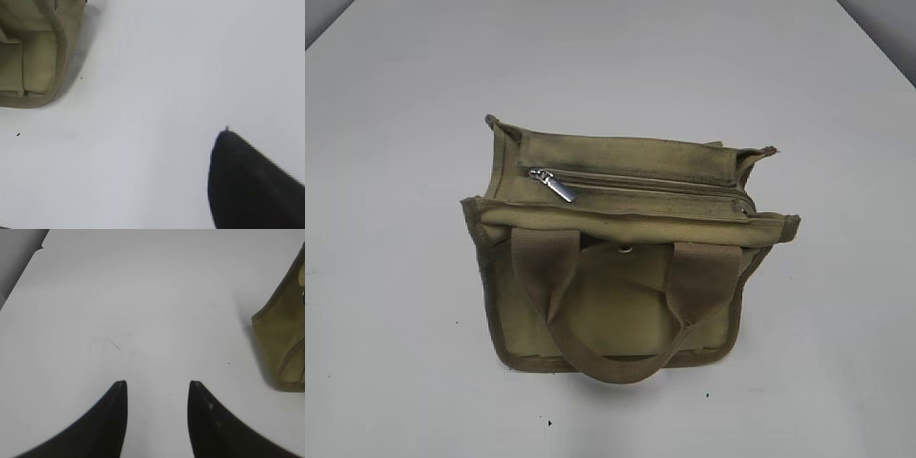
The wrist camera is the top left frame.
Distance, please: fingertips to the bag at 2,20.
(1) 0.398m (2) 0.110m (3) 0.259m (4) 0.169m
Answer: (3)
